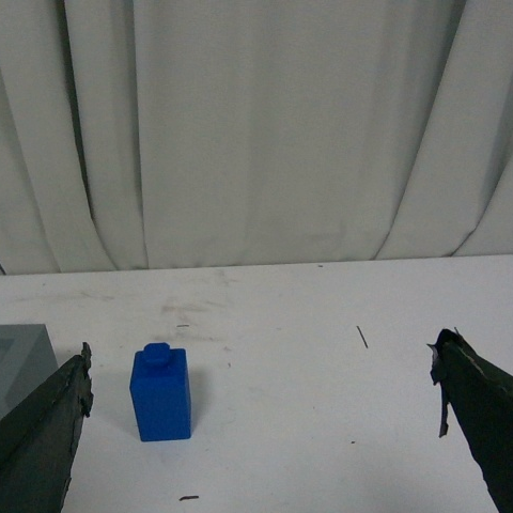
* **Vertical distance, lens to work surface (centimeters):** 32.9
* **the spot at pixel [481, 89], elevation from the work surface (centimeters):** 24.5
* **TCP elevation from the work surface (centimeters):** 25.8
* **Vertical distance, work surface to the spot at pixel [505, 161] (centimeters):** 15.4
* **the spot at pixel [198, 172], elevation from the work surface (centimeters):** 15.8
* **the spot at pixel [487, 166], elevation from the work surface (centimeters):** 14.9
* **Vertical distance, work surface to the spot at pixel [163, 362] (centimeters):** 8.5
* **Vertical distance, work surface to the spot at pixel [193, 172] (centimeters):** 15.9
